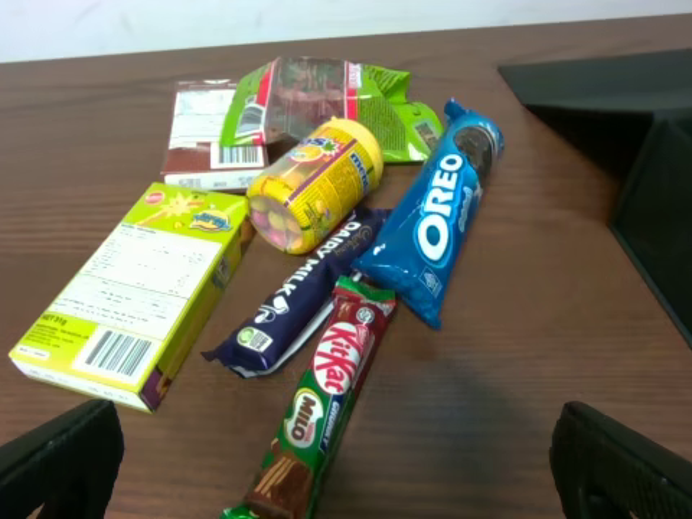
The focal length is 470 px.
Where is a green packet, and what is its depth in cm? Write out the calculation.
Position in the image: (302, 91)
Edges: (233, 98), (435, 117)
Size in pixels = sqrt((435 - 233)^2 + (117 - 98)^2) = 203 px
Physical size ≈ 16.8 cm
Depth = focal length * physical size / size in pixels = 470 * 16.8 / 203 = 38.9 cm
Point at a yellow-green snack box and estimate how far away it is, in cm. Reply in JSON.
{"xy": [103, 346], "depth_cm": 23.9}
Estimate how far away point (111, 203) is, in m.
0.363
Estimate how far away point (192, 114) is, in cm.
37.6
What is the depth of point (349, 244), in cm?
28.1
